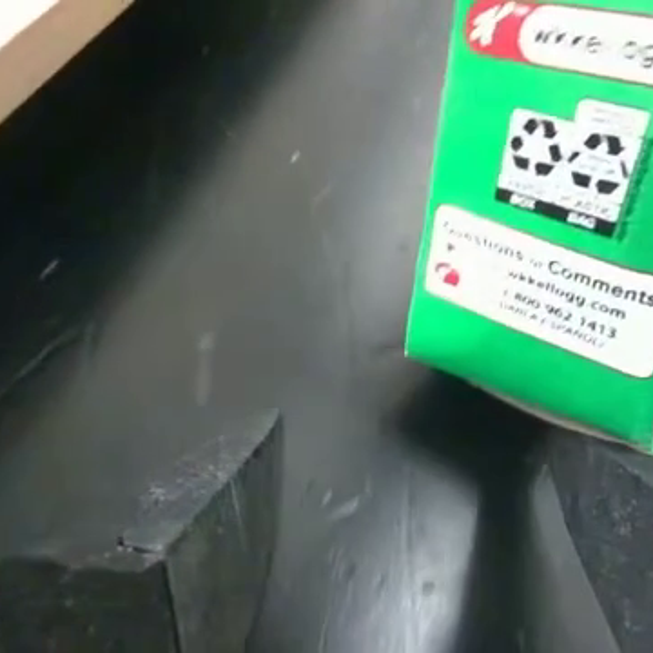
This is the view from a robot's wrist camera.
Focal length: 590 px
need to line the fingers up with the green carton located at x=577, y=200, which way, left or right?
right

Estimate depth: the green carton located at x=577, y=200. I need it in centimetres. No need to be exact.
8

